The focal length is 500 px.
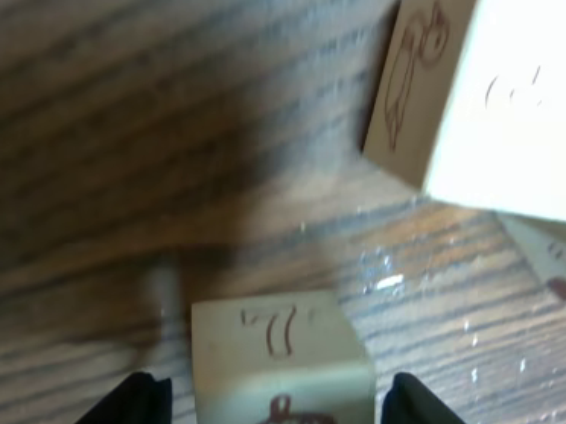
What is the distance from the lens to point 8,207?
0.091 m

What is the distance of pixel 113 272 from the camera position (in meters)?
0.099

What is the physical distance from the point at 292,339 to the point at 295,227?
0.078 ft

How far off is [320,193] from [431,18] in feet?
0.126

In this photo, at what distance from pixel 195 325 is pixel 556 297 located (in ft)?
0.284

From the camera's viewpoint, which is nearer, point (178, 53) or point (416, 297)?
point (178, 53)

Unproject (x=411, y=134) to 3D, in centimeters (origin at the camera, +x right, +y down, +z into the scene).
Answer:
(2.0, -1.2, 8.0)

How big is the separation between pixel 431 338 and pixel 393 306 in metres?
0.014

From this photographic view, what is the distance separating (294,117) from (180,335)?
5.2cm

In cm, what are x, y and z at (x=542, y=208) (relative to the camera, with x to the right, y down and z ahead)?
(3.9, 0.0, 7.7)

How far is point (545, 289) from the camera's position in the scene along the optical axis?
0.120m

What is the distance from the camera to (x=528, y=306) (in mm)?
120

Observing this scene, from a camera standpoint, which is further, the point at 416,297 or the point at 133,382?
the point at 416,297

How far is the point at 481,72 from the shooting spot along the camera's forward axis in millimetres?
69

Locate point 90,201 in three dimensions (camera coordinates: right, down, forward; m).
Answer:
(-0.037, -0.002, 0.094)

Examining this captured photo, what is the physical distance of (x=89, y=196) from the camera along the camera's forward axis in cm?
9.3

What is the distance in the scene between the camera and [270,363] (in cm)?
8.4

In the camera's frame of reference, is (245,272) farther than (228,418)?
Yes

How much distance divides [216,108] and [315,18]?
2.4 centimetres

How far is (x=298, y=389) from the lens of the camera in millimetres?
81

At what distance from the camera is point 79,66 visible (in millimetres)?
86
